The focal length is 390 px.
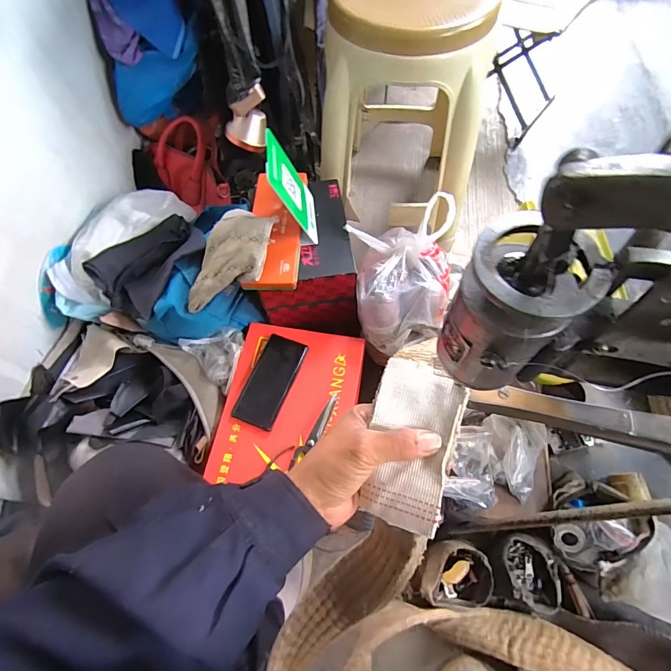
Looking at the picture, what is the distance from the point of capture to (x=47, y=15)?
59.4 centimetres

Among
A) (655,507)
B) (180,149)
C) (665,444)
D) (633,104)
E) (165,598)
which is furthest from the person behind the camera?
(633,104)

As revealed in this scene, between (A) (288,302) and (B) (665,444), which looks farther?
(A) (288,302)

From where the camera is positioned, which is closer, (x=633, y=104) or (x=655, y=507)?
(x=655, y=507)

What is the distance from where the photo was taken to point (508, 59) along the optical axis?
0.961 meters

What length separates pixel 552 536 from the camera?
595mm

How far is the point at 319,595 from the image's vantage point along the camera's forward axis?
49.4 centimetres

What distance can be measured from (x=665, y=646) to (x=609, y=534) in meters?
0.175

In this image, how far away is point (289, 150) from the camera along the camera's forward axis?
83.9 cm

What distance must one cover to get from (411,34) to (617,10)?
3.272ft

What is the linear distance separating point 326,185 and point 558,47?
1033mm

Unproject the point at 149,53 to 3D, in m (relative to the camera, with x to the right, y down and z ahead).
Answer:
(-0.325, -0.493, 0.682)

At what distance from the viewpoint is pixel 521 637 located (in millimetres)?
582

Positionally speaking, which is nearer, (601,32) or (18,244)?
(18,244)

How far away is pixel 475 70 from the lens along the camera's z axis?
595 millimetres

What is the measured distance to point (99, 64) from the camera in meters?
0.707

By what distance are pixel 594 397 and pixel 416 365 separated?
0.616 metres

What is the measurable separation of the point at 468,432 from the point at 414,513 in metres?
0.370

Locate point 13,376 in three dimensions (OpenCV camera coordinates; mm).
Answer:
(-508, 64, 614)

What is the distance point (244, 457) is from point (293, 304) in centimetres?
26.7

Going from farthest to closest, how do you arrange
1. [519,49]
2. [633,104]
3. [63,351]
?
[633,104] → [519,49] → [63,351]

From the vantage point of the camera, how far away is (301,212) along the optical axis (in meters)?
0.615

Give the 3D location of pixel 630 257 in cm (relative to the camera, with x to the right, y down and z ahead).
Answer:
(12.9, -3.4, 17.0)
